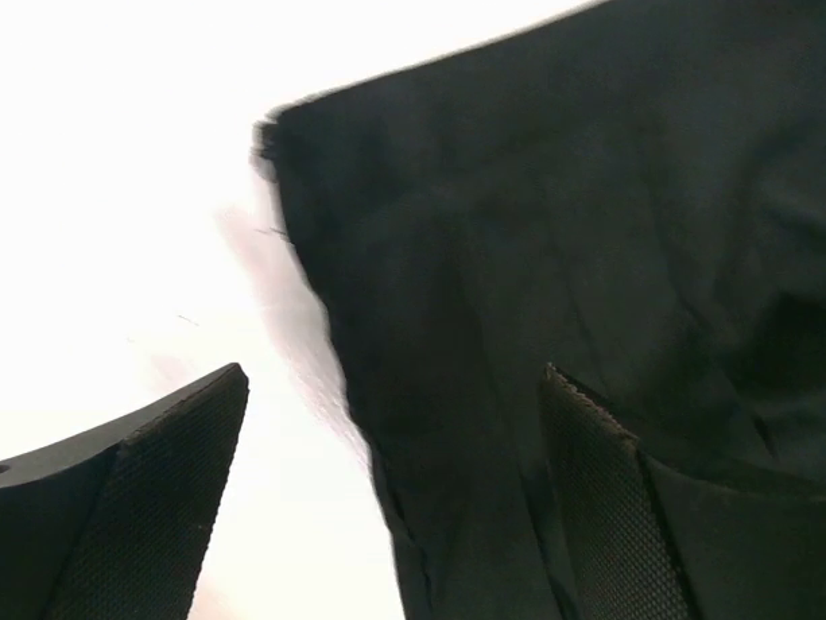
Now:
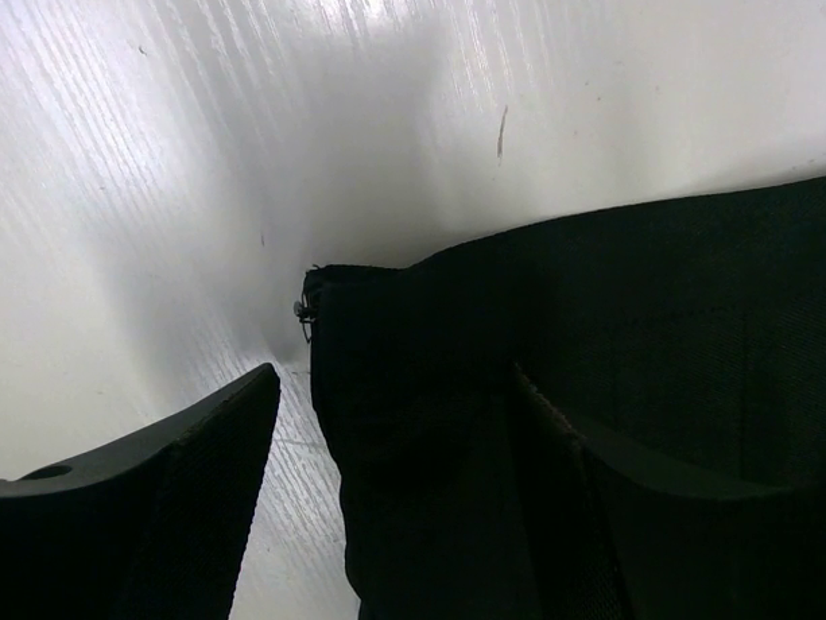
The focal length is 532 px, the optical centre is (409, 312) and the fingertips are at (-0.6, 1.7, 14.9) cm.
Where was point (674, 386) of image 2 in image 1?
[593, 188]
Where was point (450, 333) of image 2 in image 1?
[393, 164]
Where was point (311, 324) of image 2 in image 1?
[274, 160]
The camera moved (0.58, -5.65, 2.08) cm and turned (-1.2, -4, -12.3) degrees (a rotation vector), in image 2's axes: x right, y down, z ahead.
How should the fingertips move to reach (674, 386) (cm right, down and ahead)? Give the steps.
Match in image 1: (593, 188)
Lens distortion: small
Without the rotation = (593, 188) rotated by (1.2, 4, 12.3) degrees = (661, 220)
Shift in y = 220 − 386 = -166 px
Pixels from centre = 220 − 312 = -92 px
Depth = (focal length × move down − pixels from centre × move ahead) ÷ shift = (532 × (-5.65) − (-92) × 2.08) ÷ (-166) = (-3005.8 − (-191.36)) ÷ (-166) = -2814.44 ÷ (-166) = 17.0 cm
Right of the camera = (x − centre x) × depth ÷ focal length = (674 − 409) × 17.0 ÷ 532 = 8.5 cm
Down from the camera = (y − centre y) × depth ÷ focal length = (386 − 312) × 17.0 ÷ 532 = 2.4 cm
From the fingertips = (right, down, depth) − fingertips = (8.5, 2.4, 17.0) − (-0.6, 1.7, 14.9) = (9.1, 0.7, 2.1) cm
Between the fingers? no
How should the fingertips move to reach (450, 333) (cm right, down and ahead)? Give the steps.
Match in image 1: (393, 164)
Lens distortion: small
Without the rotation = (393, 164) rotated by (1.2, 4, 12.3) degrees = (463, 156)
Shift in y = 156 − 333 = -177 px
Pixels from centre = 156 − 312 = -156 px
Depth = (focal length × move down − pixels from centre × move ahead) ÷ shift = (532 × (-5.65) − (-156) × 2.08) ÷ (-177) = (-3005.8 − (-324.48)) ÷ (-177) = -2681.32 ÷ (-177) = 15.1 cm
Right of the camera = (x − centre x) × depth ÷ focal length = (450 − 409) × 15.1 ÷ 532 = 1.2 cm
Down from the camera = (y − centre y) × depth ÷ focal length = (333 − 312) × 15.1 ÷ 532 = 0.6 cm
From the fingertips = (right, down, depth) − fingertips = (1.2, 0.6, 15.1) − (-0.6, 1.7, 14.9) = (1.8, -1.1, 0.2) cm
Between the fingers? maybe
